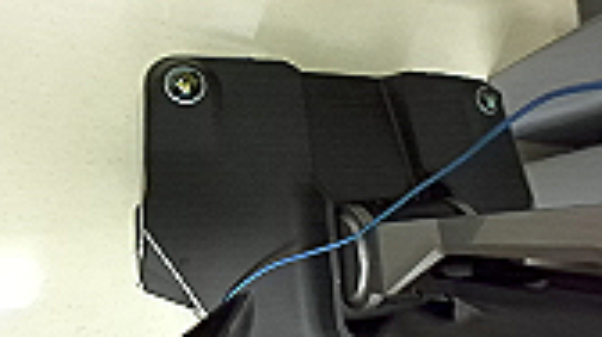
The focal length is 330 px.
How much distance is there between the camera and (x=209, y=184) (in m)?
0.426

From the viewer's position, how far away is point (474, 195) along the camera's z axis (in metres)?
0.549

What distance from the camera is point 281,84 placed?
1.611 ft

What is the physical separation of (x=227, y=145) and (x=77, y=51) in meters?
0.489

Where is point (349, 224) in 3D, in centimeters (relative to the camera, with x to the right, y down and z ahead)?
(5.8, 6.6, 38.6)

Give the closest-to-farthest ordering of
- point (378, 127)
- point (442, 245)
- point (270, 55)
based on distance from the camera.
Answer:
point (442, 245)
point (378, 127)
point (270, 55)

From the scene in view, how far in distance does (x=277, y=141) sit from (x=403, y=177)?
0.229 m

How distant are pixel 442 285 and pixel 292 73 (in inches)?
13.89

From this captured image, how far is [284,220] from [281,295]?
3.65 inches

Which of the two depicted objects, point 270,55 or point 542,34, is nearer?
point 270,55

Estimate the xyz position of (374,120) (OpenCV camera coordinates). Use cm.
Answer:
(13.0, -8.5, 57.5)

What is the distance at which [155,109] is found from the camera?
1.418 feet

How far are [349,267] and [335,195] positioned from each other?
12.9 centimetres

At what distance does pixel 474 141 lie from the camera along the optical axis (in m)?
0.583

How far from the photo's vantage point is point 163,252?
1.278ft

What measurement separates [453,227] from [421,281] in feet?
0.251

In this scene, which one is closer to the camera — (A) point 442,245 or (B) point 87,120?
(A) point 442,245

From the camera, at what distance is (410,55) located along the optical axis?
3.145ft

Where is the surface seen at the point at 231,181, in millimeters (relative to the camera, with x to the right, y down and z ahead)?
(-93, 17, 434)

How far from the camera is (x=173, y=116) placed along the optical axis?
437mm

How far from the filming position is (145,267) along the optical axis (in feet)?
1.307

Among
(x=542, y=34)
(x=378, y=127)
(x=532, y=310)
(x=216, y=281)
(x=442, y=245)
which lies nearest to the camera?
(x=532, y=310)

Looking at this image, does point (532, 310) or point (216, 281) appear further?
point (216, 281)
